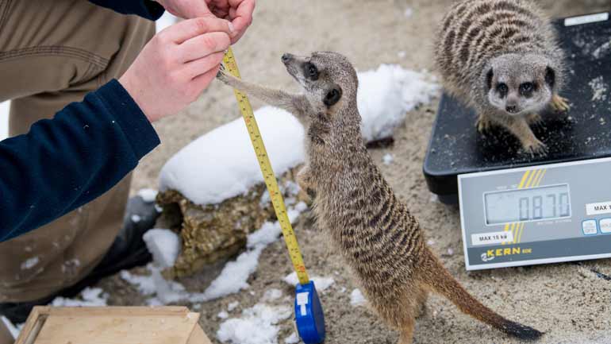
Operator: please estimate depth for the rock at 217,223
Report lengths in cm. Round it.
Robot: 133
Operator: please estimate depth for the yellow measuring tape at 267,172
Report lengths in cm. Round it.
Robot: 115
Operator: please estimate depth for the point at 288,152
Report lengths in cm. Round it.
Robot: 138
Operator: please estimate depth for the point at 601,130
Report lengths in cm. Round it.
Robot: 119
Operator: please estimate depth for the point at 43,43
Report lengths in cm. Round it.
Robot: 119
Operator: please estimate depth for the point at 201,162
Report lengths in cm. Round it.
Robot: 135
